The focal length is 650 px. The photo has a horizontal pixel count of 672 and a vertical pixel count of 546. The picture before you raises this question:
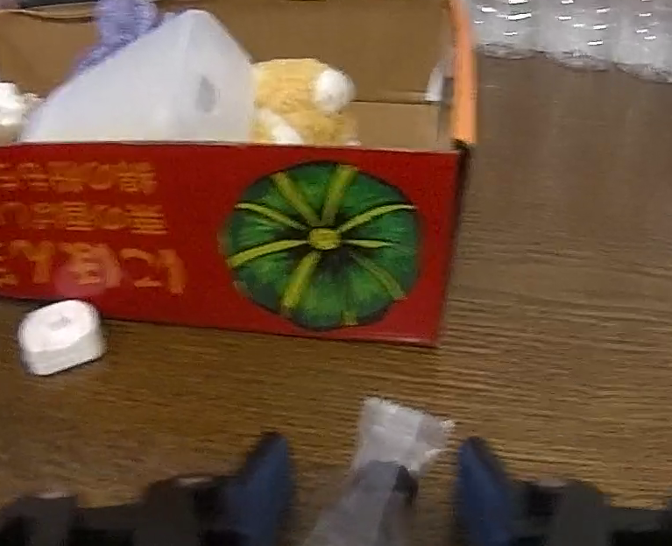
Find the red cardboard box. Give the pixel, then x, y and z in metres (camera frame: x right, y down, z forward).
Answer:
(109,227), at (-0.072, -0.015, 0.198)

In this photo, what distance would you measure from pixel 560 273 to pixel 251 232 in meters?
0.128

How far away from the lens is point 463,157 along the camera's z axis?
0.172 metres

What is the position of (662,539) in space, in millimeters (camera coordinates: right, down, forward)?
(46, 37, 78)

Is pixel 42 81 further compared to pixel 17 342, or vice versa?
pixel 42 81

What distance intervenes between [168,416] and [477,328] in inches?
4.24

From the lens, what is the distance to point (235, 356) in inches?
8.25

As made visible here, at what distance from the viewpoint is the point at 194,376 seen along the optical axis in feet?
0.663

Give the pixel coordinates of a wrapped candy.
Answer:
[380,491]

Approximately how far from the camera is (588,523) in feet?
0.256

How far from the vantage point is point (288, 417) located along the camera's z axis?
0.619ft

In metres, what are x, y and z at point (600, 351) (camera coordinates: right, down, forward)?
(0.091, 0.027, 0.210)

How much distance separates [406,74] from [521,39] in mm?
171

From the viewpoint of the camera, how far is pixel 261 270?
19.9 cm

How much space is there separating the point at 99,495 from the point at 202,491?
89 mm

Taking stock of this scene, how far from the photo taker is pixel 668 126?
1.284ft

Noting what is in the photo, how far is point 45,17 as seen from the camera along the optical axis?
15.20 inches

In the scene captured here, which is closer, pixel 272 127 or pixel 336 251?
pixel 336 251
